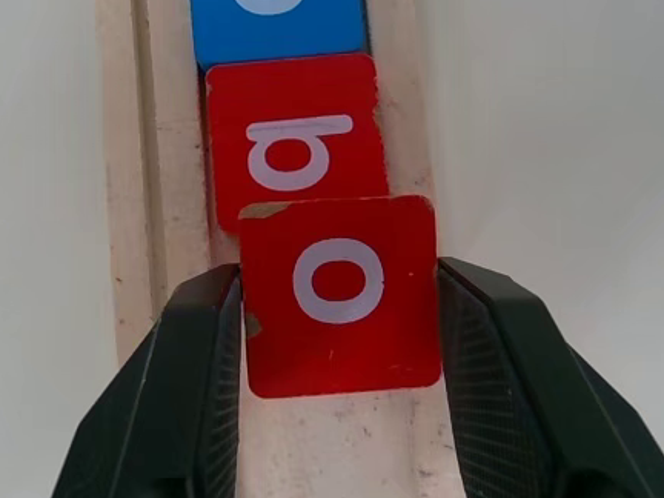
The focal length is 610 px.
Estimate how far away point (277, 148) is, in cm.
10.7
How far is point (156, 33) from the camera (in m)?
0.114
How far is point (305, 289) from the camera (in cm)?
9.5
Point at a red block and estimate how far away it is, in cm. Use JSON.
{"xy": [338, 271], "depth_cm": 9.5}
